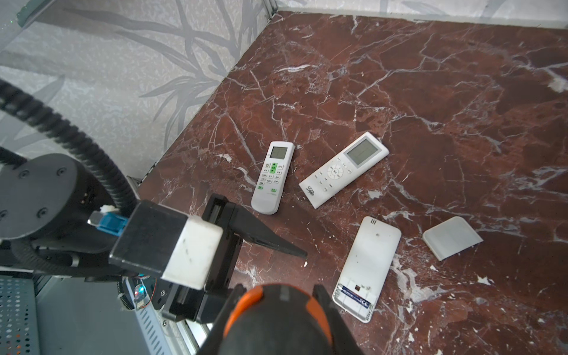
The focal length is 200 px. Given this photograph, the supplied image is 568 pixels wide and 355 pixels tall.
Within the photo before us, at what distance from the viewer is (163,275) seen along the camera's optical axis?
97 mm

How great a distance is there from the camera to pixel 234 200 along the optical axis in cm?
44.1

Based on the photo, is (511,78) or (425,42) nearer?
(511,78)

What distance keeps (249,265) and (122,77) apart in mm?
563

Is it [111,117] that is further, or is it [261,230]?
[111,117]

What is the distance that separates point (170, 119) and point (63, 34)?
0.912ft

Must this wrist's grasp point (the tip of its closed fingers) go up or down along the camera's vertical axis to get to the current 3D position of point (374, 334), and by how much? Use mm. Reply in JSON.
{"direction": "down", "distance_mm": 145}

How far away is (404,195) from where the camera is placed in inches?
12.44

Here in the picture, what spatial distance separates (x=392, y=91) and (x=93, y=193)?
46.6 centimetres

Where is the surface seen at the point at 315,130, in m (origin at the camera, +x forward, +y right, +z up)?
(0.427, 0.084, 0.097)

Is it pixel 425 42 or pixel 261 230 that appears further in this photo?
pixel 425 42

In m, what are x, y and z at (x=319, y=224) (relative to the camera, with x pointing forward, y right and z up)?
(0.350, 0.074, -0.075)

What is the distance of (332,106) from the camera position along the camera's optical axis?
434mm

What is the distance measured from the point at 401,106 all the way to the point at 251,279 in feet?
1.330

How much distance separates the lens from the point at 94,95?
0.510 meters

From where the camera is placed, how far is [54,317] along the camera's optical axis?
517 mm

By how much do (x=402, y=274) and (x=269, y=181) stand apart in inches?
10.08

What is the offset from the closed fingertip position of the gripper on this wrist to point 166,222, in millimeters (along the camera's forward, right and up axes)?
(9, -55, 30)

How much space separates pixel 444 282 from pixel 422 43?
417 millimetres

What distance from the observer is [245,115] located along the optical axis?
0.532m

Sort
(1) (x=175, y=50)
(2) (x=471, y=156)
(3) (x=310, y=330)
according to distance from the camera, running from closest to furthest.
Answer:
(3) (x=310, y=330) → (2) (x=471, y=156) → (1) (x=175, y=50)

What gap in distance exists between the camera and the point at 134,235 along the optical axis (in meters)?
0.097

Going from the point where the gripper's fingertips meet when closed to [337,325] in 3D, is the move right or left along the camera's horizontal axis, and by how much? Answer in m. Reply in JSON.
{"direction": "right", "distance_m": 0.021}

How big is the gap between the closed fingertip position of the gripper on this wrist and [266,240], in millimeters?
90

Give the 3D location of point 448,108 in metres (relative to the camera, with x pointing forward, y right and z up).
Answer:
(0.338, 0.291, 0.112)

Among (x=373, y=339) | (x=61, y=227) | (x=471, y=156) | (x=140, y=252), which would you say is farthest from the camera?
(x=471, y=156)

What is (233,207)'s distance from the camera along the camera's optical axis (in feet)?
0.606
